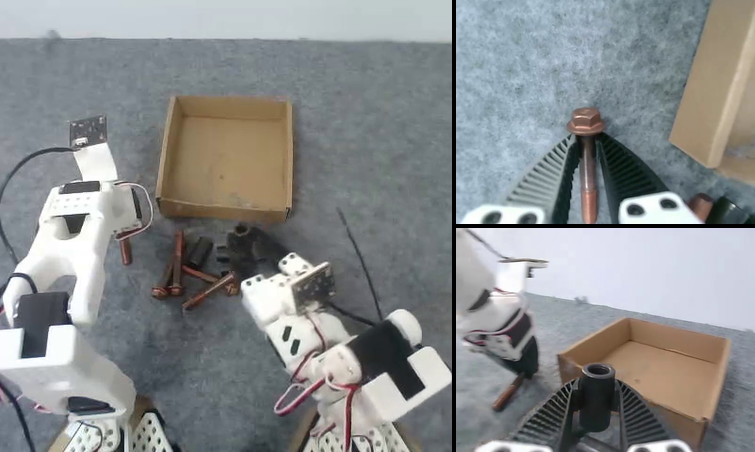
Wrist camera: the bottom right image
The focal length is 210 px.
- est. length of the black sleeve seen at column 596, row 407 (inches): 1.5
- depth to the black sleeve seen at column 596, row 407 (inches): 4.4
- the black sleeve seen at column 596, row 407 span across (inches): 0.7
